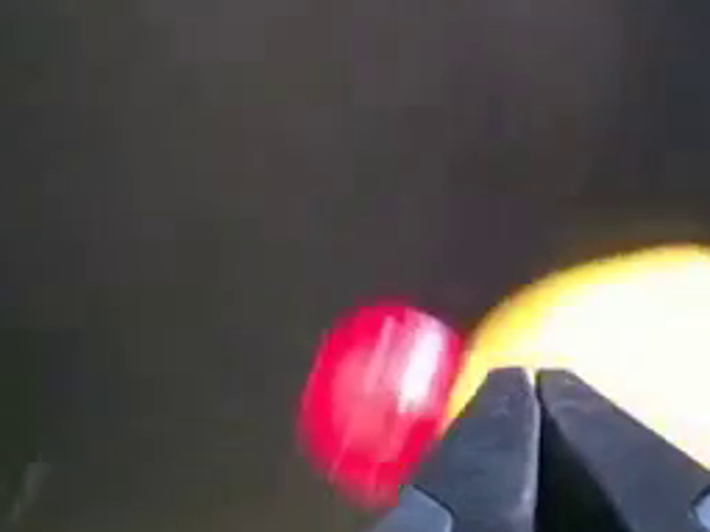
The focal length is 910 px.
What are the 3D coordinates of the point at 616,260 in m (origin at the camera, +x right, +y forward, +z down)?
(0.059, 0.196, -0.001)

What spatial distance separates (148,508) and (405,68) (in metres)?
0.124

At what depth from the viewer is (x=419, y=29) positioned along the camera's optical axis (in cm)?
20.2

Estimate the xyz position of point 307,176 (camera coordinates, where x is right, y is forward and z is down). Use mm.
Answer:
(-10, 212, -21)

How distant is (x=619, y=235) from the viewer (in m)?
0.196

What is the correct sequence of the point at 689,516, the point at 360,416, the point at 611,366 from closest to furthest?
the point at 689,516
the point at 611,366
the point at 360,416

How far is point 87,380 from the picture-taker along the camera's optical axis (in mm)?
231

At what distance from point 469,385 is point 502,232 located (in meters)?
0.039

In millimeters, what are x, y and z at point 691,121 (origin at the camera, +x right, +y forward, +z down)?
(74, 190, -32)

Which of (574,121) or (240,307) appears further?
(240,307)

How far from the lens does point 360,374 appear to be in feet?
0.632

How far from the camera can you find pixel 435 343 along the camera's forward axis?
0.642 ft

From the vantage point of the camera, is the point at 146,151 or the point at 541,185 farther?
the point at 146,151

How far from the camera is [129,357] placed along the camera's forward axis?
0.746ft

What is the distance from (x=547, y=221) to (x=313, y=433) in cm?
6.9

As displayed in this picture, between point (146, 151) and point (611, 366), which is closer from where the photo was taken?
point (611, 366)

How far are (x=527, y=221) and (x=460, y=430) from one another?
122 millimetres

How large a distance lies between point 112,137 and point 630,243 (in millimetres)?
124

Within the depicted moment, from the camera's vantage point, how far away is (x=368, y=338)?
19.9cm

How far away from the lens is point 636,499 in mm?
69

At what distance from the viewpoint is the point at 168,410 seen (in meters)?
0.226

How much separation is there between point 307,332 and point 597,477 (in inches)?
5.73

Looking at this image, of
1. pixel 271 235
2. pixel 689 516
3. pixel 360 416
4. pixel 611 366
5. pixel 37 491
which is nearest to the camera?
pixel 689 516
